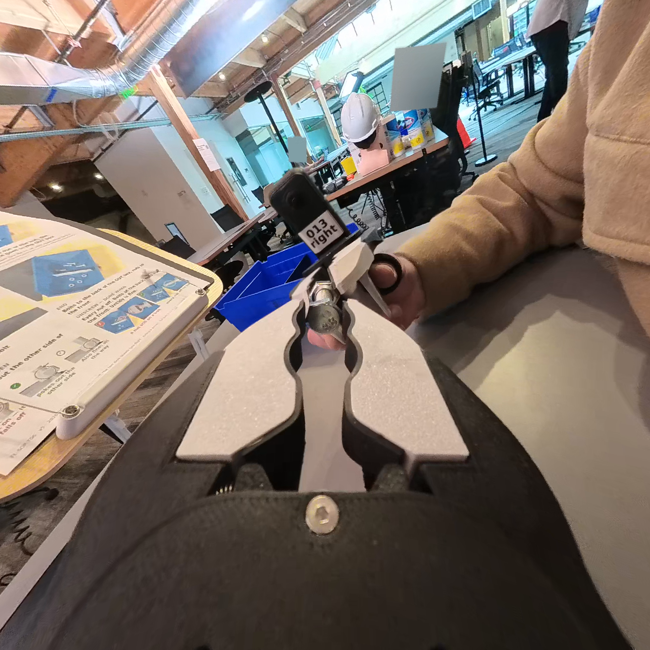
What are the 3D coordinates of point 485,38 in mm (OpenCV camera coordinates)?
(2931, -5235, 4976)

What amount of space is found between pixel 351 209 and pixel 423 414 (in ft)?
15.75

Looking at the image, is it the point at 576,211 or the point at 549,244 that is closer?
the point at 576,211

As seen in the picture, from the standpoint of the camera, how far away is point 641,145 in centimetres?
17.5

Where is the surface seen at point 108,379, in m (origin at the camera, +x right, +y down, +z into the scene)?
(-0.200, 0.050, 0.252)

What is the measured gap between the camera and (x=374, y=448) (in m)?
0.07

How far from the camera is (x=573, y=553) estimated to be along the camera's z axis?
0.156 feet

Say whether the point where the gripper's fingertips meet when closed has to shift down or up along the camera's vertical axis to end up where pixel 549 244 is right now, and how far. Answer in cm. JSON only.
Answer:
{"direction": "up", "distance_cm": 10.0}

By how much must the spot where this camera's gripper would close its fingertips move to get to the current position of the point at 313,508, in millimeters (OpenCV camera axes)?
(-2, 44, -92)

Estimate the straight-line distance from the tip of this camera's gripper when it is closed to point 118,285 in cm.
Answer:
34.7

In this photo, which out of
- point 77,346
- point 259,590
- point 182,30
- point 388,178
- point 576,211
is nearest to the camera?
point 259,590

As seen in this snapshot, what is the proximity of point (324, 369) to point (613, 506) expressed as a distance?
30.3 cm

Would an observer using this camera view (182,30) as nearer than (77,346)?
No

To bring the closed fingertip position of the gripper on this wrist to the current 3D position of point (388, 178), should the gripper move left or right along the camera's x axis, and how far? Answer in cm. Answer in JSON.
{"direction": "right", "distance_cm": 37.6}

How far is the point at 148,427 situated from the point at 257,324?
4.9cm

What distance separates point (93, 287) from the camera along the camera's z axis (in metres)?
0.34

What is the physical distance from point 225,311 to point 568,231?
22.12 inches

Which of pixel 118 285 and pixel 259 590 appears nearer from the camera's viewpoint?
pixel 259 590

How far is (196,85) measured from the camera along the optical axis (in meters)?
3.77

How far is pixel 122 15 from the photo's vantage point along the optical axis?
317.7cm

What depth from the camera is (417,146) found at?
154.6 centimetres

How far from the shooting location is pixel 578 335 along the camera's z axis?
271mm

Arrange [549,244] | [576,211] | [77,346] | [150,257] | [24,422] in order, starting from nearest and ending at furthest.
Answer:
1. [24,422]
2. [77,346]
3. [576,211]
4. [549,244]
5. [150,257]

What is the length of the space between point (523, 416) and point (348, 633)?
0.26m

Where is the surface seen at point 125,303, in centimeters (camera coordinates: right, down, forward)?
(-24.9, -2.6, 34.0)

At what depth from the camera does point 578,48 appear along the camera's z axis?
2897 millimetres

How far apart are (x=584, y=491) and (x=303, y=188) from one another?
12.55 inches
